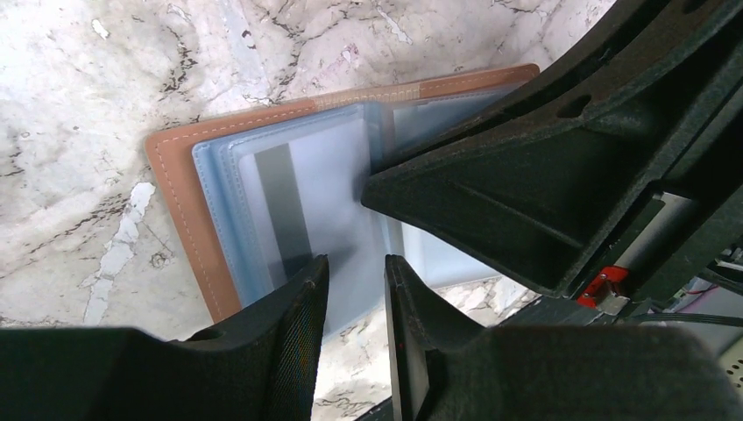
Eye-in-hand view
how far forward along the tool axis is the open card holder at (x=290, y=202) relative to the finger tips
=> 0.5 in
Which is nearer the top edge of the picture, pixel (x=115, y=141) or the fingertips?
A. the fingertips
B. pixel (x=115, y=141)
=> B. pixel (x=115, y=141)
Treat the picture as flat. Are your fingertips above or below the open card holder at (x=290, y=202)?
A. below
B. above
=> A. below
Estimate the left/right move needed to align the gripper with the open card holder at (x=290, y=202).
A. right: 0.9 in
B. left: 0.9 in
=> B. left: 0.9 in
